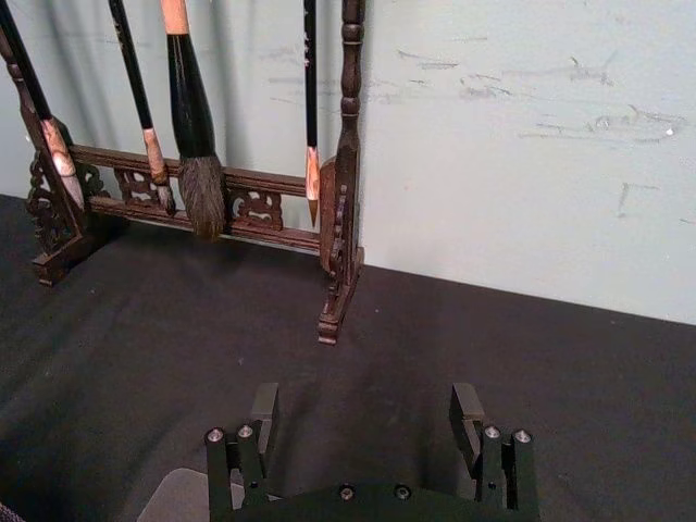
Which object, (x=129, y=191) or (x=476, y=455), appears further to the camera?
(x=129, y=191)

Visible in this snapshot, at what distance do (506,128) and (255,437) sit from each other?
0.837ft

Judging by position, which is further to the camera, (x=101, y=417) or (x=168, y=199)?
(x=168, y=199)

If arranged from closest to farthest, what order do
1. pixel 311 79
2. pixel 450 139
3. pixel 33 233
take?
pixel 311 79 → pixel 450 139 → pixel 33 233

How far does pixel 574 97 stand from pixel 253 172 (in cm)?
21.9

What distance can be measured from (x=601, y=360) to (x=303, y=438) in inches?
8.75

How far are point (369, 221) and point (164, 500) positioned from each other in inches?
9.61

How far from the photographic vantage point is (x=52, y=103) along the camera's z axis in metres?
0.39

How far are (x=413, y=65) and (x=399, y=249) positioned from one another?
5.94 inches

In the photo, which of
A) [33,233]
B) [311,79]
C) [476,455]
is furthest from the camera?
[33,233]

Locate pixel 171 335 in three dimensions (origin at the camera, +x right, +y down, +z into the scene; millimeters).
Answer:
(-132, 56, 323)

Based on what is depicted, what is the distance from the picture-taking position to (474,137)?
0.30 metres

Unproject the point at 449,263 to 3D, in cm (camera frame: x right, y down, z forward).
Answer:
(9.0, 0.2, 36.9)

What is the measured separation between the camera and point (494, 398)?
284 millimetres

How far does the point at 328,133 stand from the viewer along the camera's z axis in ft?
1.08

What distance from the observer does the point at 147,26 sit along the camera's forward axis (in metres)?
0.33

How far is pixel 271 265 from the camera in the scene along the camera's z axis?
392 mm

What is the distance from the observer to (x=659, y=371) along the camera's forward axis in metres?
0.30

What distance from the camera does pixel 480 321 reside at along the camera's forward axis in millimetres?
341

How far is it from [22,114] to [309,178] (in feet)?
0.76

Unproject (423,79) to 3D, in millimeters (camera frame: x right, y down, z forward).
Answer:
(53, -122, 287)

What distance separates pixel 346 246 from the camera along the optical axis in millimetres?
311

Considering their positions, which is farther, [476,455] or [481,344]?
[481,344]
